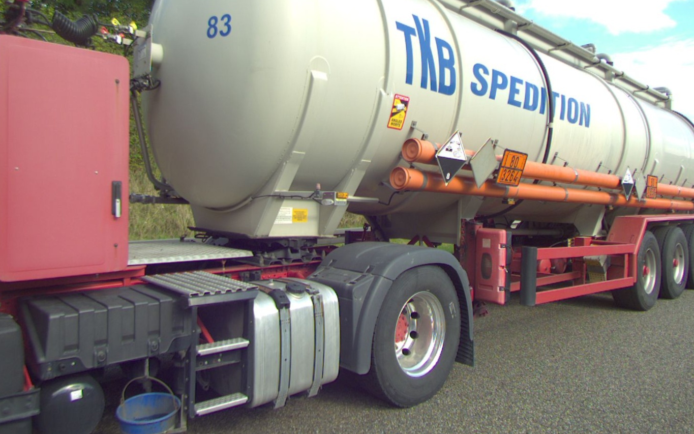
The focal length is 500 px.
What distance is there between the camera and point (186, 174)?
3740mm

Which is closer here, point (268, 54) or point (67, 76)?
point (67, 76)

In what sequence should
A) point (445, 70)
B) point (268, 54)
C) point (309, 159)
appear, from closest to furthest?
1. point (268, 54)
2. point (309, 159)
3. point (445, 70)

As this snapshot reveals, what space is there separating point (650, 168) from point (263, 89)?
670 cm

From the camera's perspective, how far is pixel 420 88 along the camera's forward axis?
389 centimetres

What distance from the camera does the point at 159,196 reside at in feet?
14.8

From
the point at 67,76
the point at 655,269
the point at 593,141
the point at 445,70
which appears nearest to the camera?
the point at 67,76

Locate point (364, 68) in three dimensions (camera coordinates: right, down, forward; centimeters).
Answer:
(12, -99, 348)

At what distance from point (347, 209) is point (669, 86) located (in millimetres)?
8803

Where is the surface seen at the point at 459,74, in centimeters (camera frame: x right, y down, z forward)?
(94, -115, 425)

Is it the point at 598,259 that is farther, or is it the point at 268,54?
the point at 598,259

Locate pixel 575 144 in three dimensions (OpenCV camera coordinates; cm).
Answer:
(256, -80, 588)

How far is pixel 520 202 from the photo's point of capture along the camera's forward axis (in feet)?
20.1

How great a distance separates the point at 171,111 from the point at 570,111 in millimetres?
4309

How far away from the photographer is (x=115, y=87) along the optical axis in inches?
119

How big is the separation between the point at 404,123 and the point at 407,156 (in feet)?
0.82

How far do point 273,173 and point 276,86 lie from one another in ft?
2.00

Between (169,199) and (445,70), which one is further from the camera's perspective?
(169,199)

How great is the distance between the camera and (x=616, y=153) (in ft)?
22.2

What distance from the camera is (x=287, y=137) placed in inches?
128

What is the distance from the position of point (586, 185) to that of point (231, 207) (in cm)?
478

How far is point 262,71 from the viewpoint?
10.1 ft

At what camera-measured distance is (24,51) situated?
2136 millimetres
